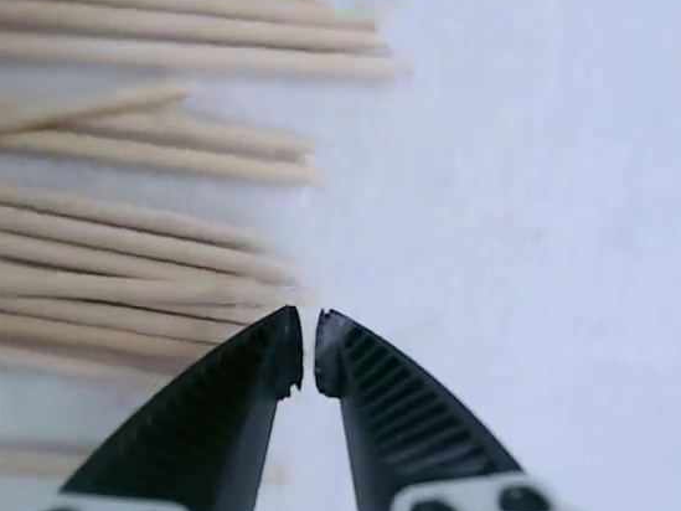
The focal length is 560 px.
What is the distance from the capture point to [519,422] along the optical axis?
0.177 meters

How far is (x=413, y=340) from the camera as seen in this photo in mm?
170

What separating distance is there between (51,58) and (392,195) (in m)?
0.101

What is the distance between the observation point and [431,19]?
171mm

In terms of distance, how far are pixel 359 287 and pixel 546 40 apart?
0.318ft

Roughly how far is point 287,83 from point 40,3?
0.070 metres

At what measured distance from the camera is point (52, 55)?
15.1 centimetres

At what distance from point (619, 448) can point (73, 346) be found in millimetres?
169

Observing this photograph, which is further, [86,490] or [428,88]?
[428,88]

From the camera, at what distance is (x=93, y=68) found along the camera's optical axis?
0.501 ft

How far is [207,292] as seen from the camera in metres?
0.157

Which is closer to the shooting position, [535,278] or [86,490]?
[86,490]

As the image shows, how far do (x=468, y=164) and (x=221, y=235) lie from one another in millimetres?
77

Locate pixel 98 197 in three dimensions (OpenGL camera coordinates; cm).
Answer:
(-6.6, 1.6, -15.2)

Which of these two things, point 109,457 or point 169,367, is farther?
point 169,367

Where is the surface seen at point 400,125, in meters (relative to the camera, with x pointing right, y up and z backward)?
(0.018, 0.039, -0.169)

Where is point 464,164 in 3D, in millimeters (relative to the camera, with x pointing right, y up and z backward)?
(38, 28, -173)

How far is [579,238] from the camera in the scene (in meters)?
0.181

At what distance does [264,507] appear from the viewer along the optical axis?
0.162m

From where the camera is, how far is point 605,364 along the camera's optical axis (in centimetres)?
18.3

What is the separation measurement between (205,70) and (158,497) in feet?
0.380
